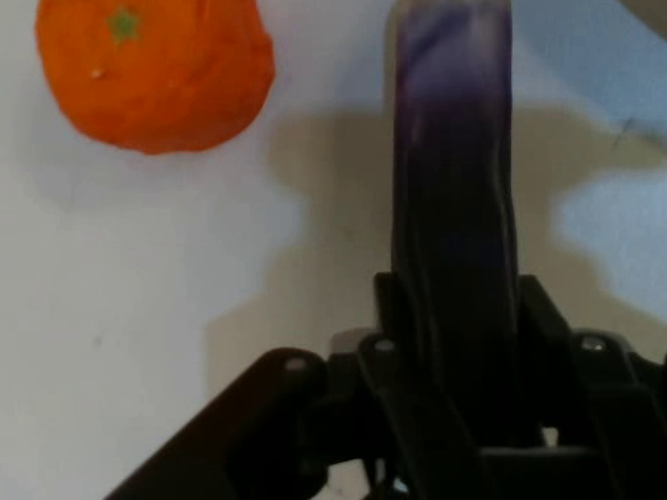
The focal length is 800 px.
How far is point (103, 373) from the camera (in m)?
0.267
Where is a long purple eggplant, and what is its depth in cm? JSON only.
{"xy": [455, 265], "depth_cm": 15.9}
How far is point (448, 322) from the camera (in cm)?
15.5
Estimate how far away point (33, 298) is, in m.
0.272
